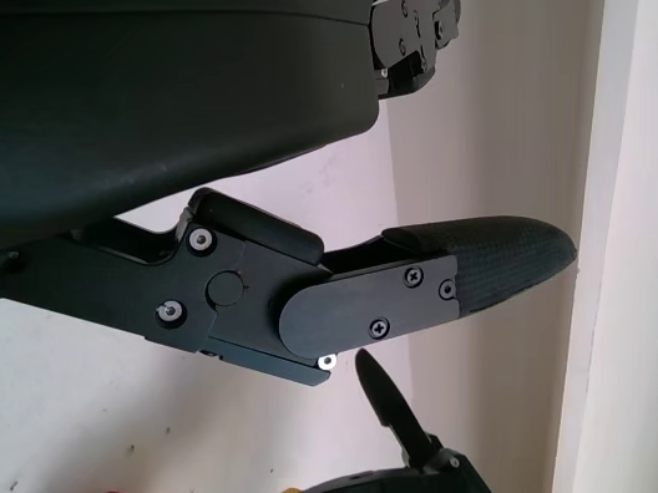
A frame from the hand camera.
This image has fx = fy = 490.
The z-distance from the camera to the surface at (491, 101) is 40.4 centimetres.
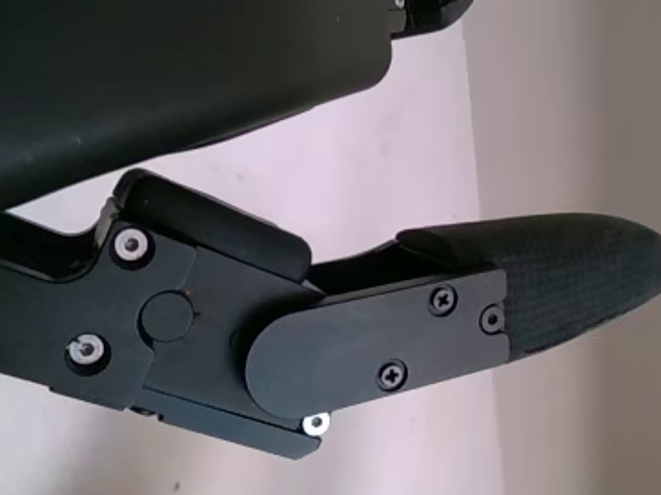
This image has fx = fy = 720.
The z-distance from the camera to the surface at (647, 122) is 41.8 centimetres.
